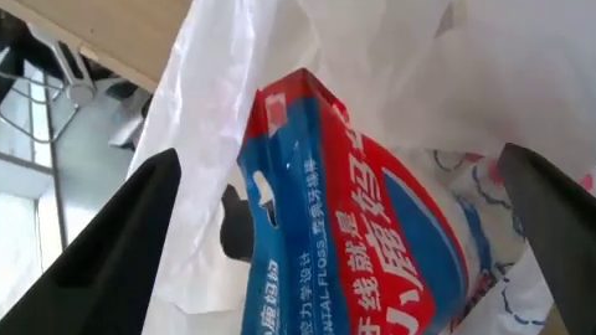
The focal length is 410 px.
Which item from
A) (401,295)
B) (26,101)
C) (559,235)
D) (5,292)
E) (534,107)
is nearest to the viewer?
(559,235)

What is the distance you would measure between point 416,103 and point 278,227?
145mm

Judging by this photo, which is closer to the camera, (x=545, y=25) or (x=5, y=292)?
(x=545, y=25)

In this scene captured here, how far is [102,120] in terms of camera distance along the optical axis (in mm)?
2620

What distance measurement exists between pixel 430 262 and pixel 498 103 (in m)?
0.120

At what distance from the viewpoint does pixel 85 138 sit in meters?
2.674

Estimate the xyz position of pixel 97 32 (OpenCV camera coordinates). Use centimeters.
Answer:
(-26.2, -17.6, 54.0)

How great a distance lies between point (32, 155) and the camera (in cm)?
279.8

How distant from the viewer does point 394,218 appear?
18.0cm

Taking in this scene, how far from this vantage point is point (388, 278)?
17.1 cm

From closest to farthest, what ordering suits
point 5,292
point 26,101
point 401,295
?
point 401,295 → point 5,292 → point 26,101

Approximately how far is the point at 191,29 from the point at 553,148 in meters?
0.200

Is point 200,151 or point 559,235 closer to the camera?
point 559,235

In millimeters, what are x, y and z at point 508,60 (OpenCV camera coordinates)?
(115, -59, 221)

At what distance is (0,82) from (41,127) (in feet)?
1.633

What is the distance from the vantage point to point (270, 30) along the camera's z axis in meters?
0.172

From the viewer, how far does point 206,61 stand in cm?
18.5

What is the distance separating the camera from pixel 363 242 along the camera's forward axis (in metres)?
0.170

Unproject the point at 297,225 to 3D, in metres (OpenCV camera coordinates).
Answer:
(0.000, 0.024, 0.165)

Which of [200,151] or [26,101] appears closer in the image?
[200,151]

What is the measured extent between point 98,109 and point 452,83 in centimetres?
287.1

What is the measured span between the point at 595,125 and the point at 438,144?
0.340 feet

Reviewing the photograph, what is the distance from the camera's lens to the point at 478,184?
0.270 metres
